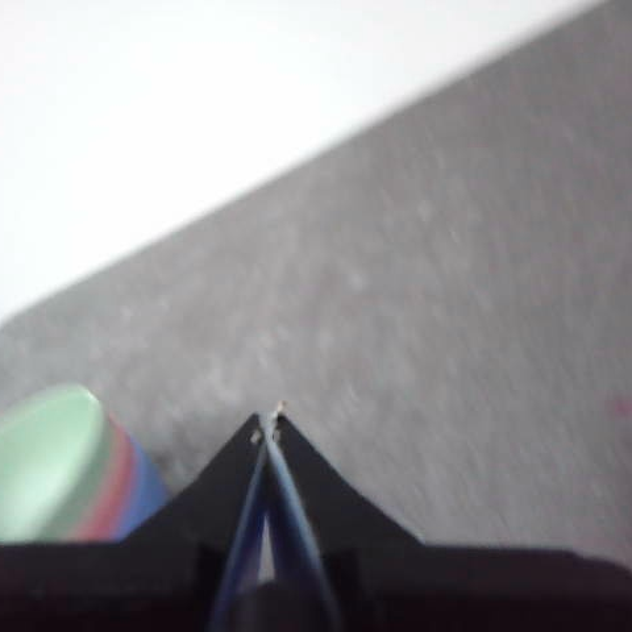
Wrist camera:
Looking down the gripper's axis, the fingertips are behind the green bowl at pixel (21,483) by 23.5 cm.
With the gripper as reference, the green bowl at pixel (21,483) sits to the left.
